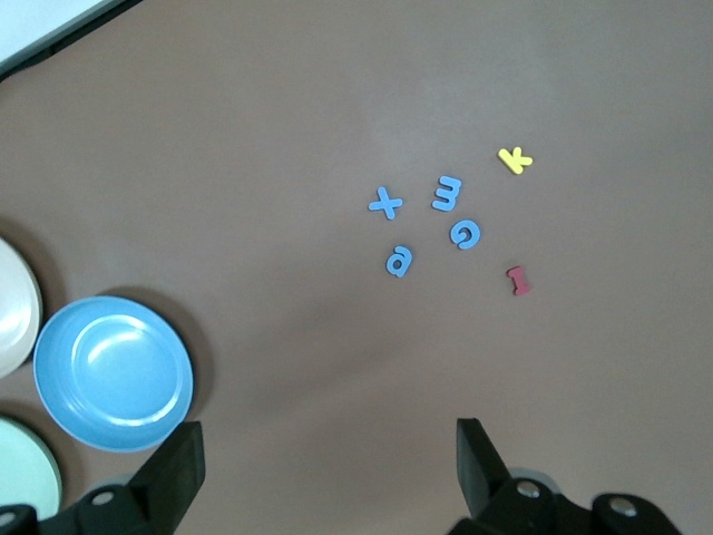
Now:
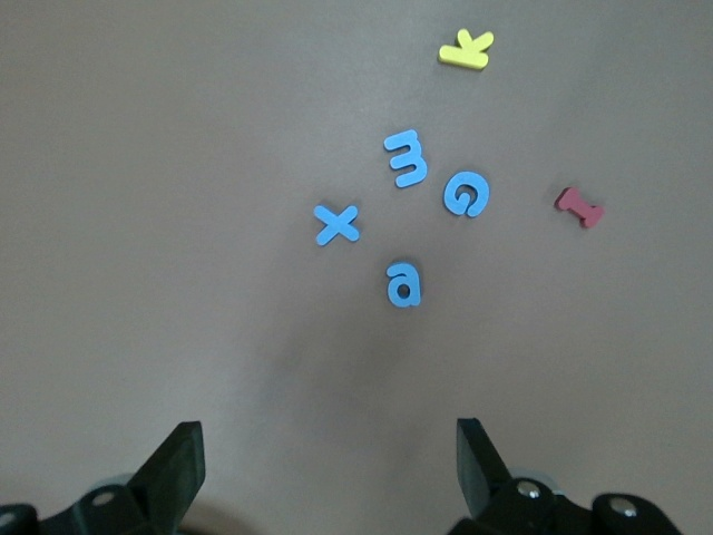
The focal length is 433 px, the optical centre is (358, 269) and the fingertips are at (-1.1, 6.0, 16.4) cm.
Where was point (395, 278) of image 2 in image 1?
[397, 254]
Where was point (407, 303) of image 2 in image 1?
[394, 272]
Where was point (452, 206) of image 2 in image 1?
[453, 236]
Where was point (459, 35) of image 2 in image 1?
[515, 149]
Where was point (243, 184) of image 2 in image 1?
[349, 146]
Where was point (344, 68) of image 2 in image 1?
[446, 124]
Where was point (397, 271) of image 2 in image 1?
[401, 251]
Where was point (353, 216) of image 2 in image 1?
[397, 205]
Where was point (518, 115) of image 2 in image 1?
[519, 210]
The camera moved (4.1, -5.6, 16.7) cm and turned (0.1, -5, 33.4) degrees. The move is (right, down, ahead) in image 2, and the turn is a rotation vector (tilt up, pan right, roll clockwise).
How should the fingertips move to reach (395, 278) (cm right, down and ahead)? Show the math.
Same point in image 1: (397, 254)
Lens distortion: small
Corrected for the turn = (397, 254) rotated by (-0.1, 5, -33.4) degrees = (419, 225)
Parallax in y = 225 - 278 = -53 px
Pixels from centre = 225 - 269 = -44 px
Depth = (focal length * move down - pixels from centre * move ahead) / parallax = (433 * (-5.6) - (-44) * 16.7) / (-53) = (-2424.8 - (-734.8)) / (-53) = -1690 / (-53) = 31.9 cm
Right of the camera = (x - centre x) * depth / focal length = (395 - 358) * 31.9 / 433 = 2.7 cm
Down from the camera = (y - centre y) * depth / focal length = (278 - 269) * 31.9 / 433 = 0.7 cm
From the fingertips = (right, down, depth) - fingertips = (2.7, 0.7, 31.9) - (-1.1, 6.0, 16.4) = (3.8, -5.3, 15.5) cm
Would closing now pinch that exact spot? no
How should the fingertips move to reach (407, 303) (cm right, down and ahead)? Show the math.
Same point in image 1: (394, 272)
Lens distortion: small
Corrected for the turn = (394, 272) rotated by (-0.1, 5, -33.4) degrees = (426, 241)
Parallax in y = 241 - 303 = -62 px
Pixels from centre = 241 - 269 = -28 px
Depth = (focal length * move down - pixels from centre * move ahead) / parallax = (433 * (-5.6) - (-28) * 16.7) / (-62) = (-2424.8 - (-467.6)) / (-62) = -1957.2 / (-62) = 31.6 cm
Right of the camera = (x - centre x) * depth / focal length = (407 - 358) * 31.6 / 433 = 3.6 cm
Down from the camera = (y - centre y) * depth / focal length = (303 - 269) * 31.6 / 433 = 2.5 cm
From the fingertips = (right, down, depth) - fingertips = (3.6, 2.5, 31.6) - (-1.1, 6.0, 16.4) = (4.7, -3.5, 15.2) cm
Would closing now pinch that exact spot? no
